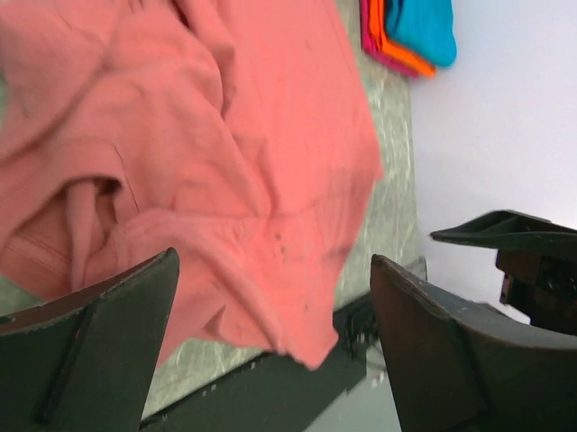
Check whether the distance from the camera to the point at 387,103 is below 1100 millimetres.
Yes
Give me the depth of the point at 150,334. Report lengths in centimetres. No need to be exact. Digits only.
12
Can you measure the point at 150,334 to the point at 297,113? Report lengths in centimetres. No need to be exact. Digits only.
36
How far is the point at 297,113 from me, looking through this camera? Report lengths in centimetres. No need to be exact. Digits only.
43
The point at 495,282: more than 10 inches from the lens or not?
Yes
